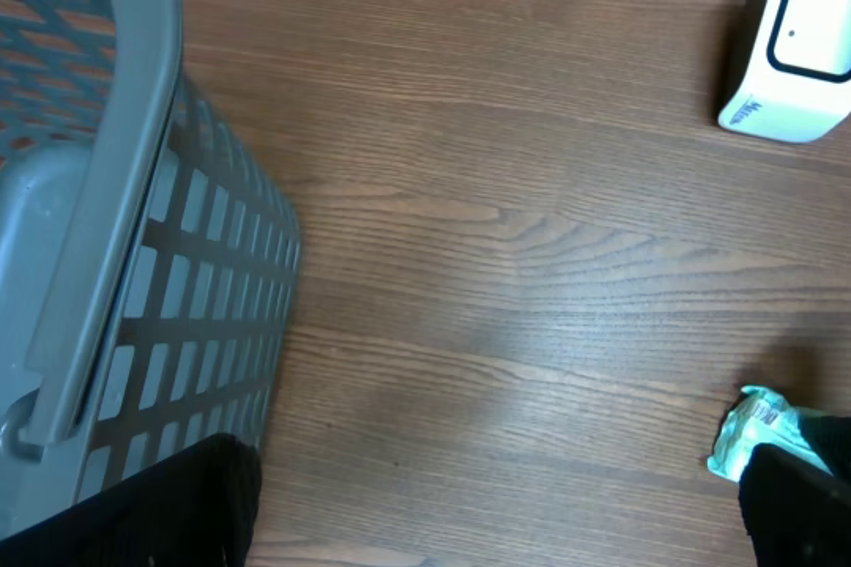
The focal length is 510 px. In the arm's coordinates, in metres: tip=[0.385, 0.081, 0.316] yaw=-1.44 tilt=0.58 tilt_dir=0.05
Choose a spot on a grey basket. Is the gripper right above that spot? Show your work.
Grey basket: pixel (169, 214)
Where the gripper would land: (475, 373)
Offset right in the picture ≈ -0.117 m
Offset up in the picture ≈ 0.070 m
Picture right, in the arm's axes = (cos(yaw), sin(yaw)) = (cos(-1.44), sin(-1.44)) = (0.130, -0.991)
Picture up, in the arm's axes = (-sin(yaw), cos(yaw)) = (0.991, 0.130)
Move = offset right × picture right + offset up × picture up = -0.117 × (0.130, -0.991) + 0.070 × (0.991, 0.130) = (0.054, 0.125) m
New position = tip + move = (0.385, 0.081) + (0.054, 0.125) = (0.439, 0.206) m
Length of the move = √(0.054² + 0.125²) = 0.136 m
Lined up (within 0.02 m)? 0.136 ≥ 0.02, so no
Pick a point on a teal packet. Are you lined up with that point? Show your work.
Teal packet: pixel (765, 419)
Where the gripper would land: (475, 373)
Offset right in the picture ≈ 0.225 m
Offset up in the picture ≈ -0.033 m
Picture right, in the arm's axes = (cos(yaw), sin(yaw)) = (cos(-1.44), sin(-1.44)) = (0.130, -0.991)
Picture up, in the arm's axes = (-sin(yaw), cos(yaw)) = (0.991, 0.130)
Move = offset right × picture right + offset up × picture up = 0.225 × (0.130, -0.991) + (-0.033) × (0.991, 0.130) = (-0.003, -0.227) m
New position = tip + move = (0.385, 0.081) + (-0.003, -0.227) = (0.382, -0.146) m
Length of the move = √((-0.003)² + (-0.227)²) = 0.227 m
Lined up (within 0.02 m)? 0.227 ≥ 0.02, so no
